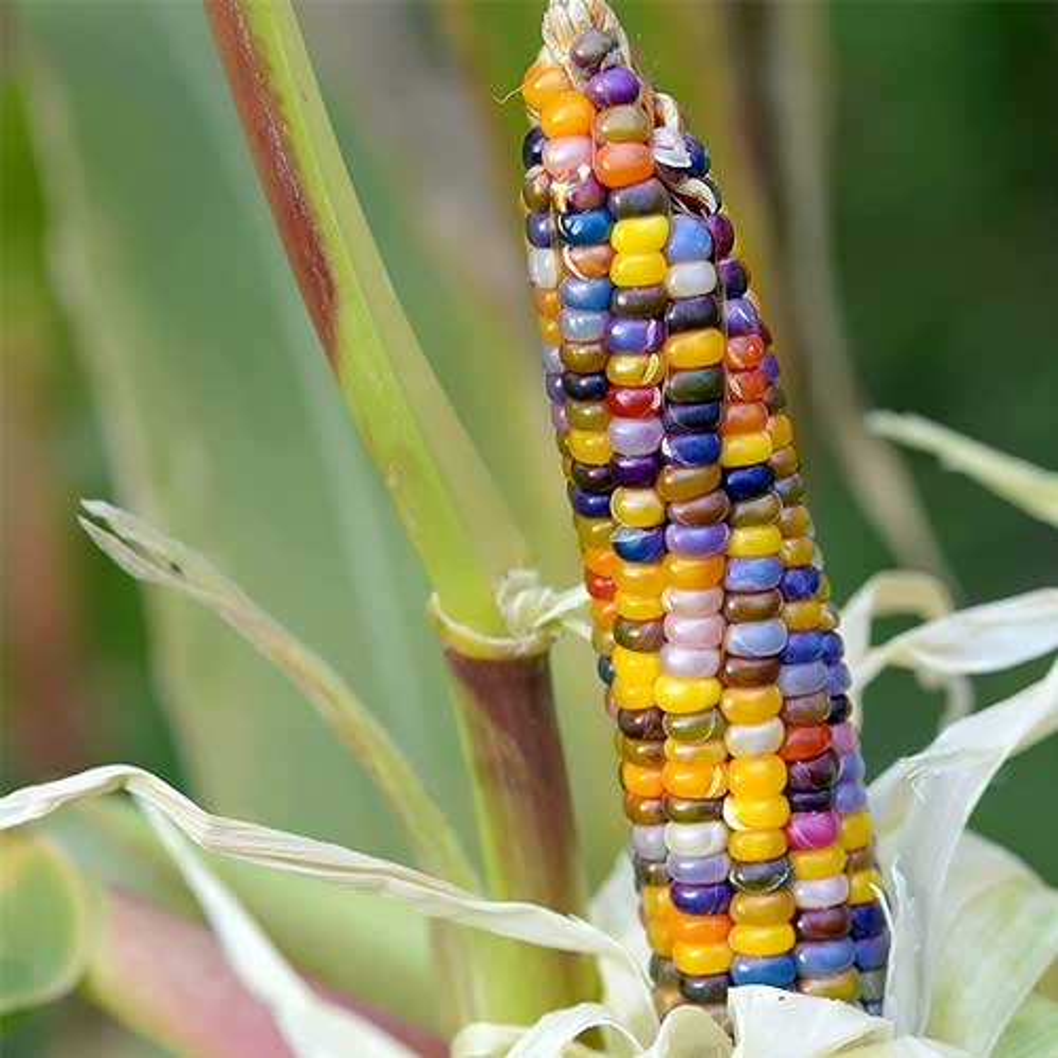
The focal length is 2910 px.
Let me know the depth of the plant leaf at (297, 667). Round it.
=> 40 centimetres.
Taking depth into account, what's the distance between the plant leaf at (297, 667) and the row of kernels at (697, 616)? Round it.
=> 6 centimetres.
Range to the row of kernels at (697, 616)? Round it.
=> 37 centimetres.
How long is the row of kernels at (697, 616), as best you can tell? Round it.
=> 10 centimetres.
